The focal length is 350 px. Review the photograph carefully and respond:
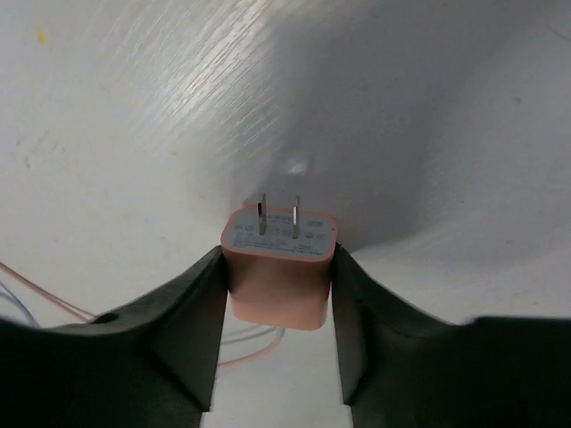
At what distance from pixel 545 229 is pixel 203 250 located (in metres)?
0.140

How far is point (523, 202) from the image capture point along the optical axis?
122 mm

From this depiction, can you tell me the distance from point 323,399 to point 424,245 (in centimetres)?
15.3

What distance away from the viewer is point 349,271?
11.2 cm

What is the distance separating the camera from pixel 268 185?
0.444ft

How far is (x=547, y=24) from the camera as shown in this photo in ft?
0.294

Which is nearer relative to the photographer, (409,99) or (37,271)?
(409,99)

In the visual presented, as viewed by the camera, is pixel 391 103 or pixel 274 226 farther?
pixel 274 226

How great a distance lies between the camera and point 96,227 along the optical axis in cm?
16.7

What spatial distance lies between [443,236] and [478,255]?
0.69 inches

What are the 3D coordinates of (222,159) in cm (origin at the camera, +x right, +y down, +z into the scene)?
(-2.6, -2.0, 13.1)

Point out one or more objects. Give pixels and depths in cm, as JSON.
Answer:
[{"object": "pink plug", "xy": [279, 267], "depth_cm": 12.4}]

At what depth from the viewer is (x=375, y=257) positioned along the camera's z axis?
0.489 feet

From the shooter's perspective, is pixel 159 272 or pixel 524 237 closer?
pixel 524 237

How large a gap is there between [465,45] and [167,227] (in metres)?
0.133

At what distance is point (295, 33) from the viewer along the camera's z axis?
0.101 metres

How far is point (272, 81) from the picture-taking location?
0.110m

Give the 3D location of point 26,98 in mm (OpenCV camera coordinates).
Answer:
(-99, -42, 129)
